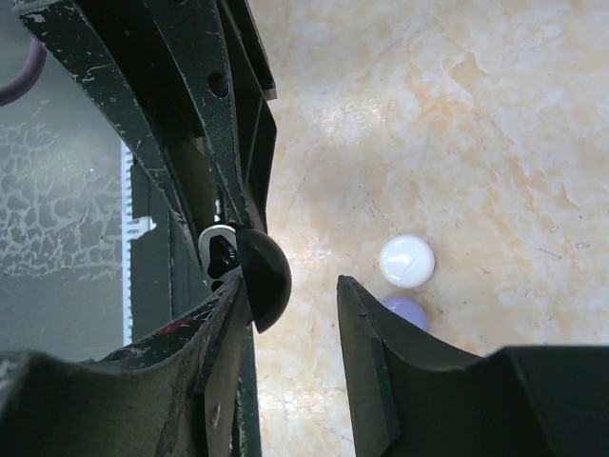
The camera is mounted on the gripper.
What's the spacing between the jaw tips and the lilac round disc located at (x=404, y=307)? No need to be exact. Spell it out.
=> Two hundred thirteen millimetres.
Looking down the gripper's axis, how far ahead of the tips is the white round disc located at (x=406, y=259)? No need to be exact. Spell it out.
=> One hundred sixteen millimetres.
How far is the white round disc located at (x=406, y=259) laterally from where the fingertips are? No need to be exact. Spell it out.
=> Ninety-six millimetres to the right.
